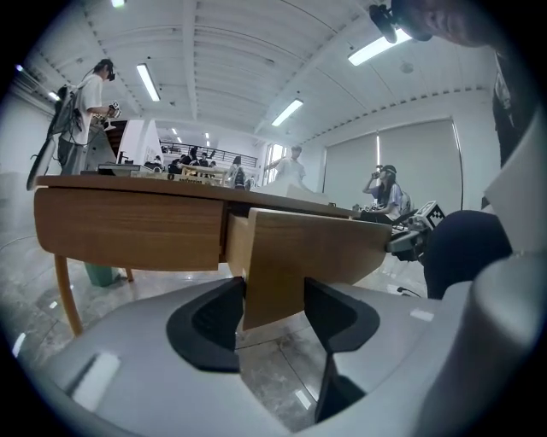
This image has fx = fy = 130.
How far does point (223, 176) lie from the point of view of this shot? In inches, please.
42.4 in.
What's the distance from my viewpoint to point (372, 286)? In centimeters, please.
71.3 cm.
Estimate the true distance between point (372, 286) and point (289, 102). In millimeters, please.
3722 mm.
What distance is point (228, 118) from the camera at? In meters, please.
3.326 m.
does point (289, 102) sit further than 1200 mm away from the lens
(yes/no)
Yes.
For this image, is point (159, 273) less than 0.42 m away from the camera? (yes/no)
No.
